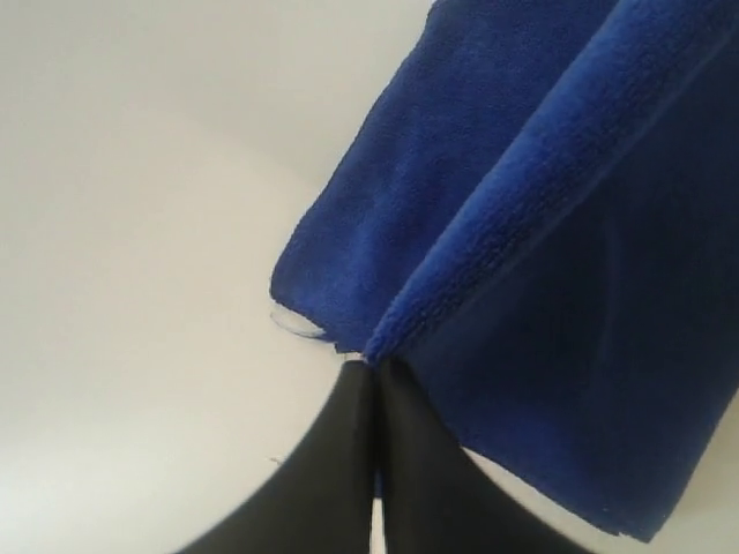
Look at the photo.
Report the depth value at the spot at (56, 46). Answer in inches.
approx. 14.4 inches
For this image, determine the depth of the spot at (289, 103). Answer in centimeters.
approx. 30.3 centimeters
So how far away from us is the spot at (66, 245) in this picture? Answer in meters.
approx. 0.333 meters
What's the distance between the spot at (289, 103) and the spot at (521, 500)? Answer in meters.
approx. 0.219 meters
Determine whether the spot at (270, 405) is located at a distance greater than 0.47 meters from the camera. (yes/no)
no
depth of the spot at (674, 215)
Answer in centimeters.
approx. 20.1 centimeters
